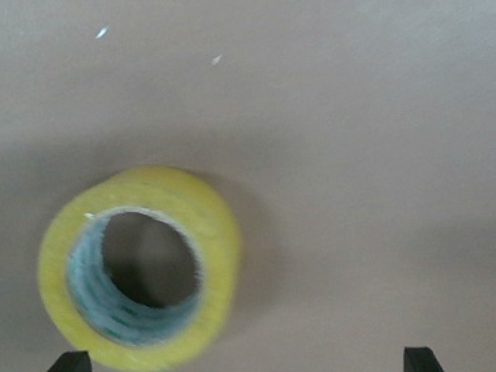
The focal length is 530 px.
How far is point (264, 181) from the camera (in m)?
0.319
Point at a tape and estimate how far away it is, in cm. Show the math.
Pixel: (130, 335)
Edges: (51, 318), (237, 225)
Size in the image = √((237 - 51)² + (318 - 225)²) = 208 px
Physical size ≈ 11.5 cm
Distance from the camera = focal length · physical size / size in the image = 530 · 11.5 / 208 = 29.3 cm
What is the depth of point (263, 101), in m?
0.310
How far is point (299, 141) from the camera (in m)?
0.314
